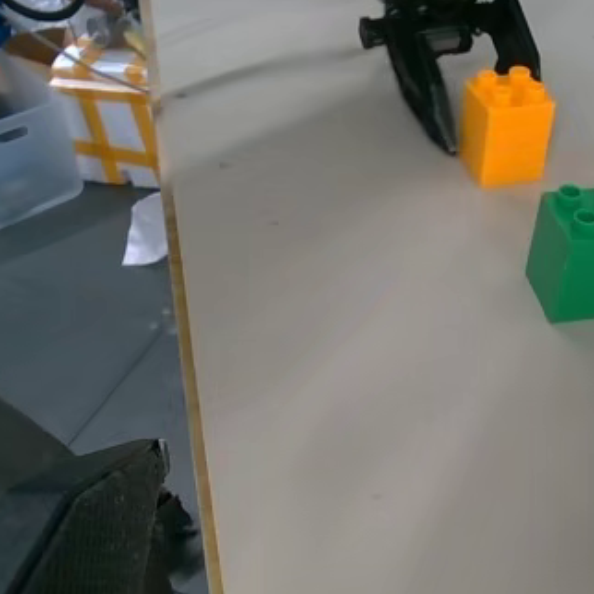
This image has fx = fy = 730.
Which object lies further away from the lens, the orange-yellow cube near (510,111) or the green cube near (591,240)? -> The orange-yellow cube.
